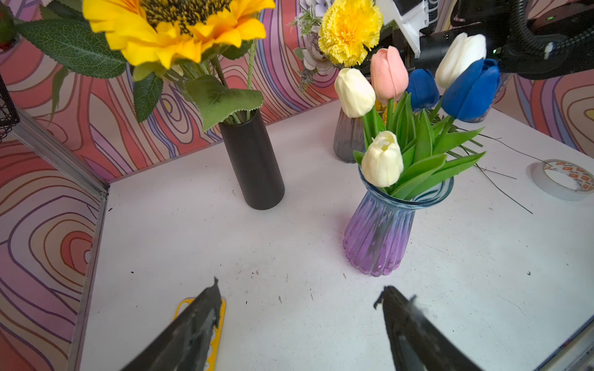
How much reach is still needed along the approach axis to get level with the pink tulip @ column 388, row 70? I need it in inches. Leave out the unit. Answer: 6.2
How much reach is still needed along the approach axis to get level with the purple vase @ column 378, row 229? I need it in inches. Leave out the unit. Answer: 6.5
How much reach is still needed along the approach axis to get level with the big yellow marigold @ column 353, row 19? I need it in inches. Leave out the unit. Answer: 7.8
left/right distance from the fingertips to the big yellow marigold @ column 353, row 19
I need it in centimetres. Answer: 5.7 right
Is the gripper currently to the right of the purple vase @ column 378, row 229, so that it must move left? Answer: No.
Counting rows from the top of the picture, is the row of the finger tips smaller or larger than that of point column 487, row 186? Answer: Larger.
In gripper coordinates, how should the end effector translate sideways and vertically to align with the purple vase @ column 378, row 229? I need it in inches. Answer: 4.3 right, 3.7 down
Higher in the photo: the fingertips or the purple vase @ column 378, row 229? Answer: The purple vase @ column 378, row 229.
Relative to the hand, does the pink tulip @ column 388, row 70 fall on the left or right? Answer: right
